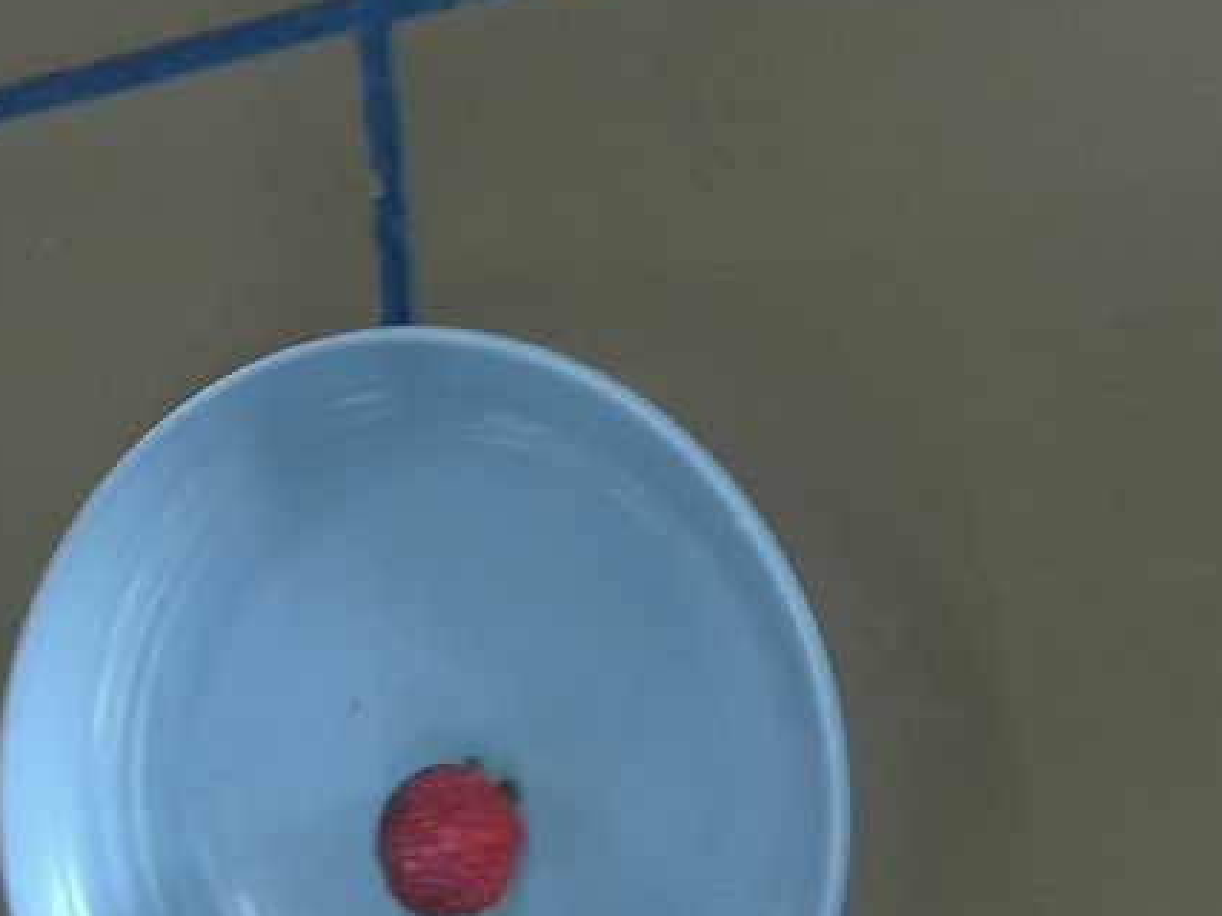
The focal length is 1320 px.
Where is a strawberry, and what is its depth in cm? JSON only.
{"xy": [447, 843], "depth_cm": 28.3}
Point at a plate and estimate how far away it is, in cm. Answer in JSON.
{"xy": [399, 551], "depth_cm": 30.8}
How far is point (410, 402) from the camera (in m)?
0.298
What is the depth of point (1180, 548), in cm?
26.9
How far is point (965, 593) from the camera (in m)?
0.279
